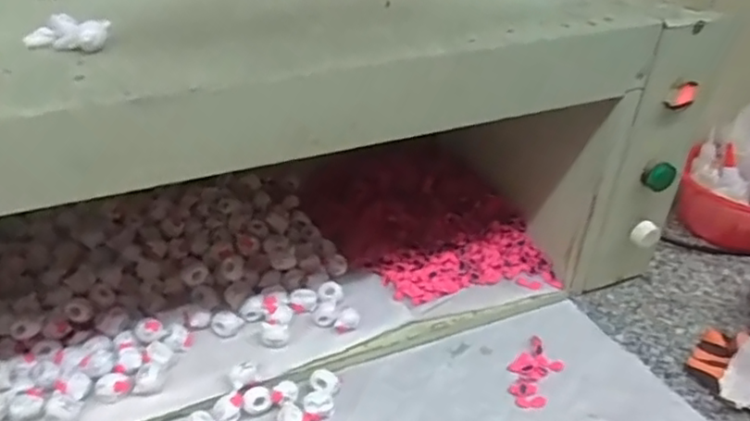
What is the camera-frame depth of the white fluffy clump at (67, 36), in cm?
42.0
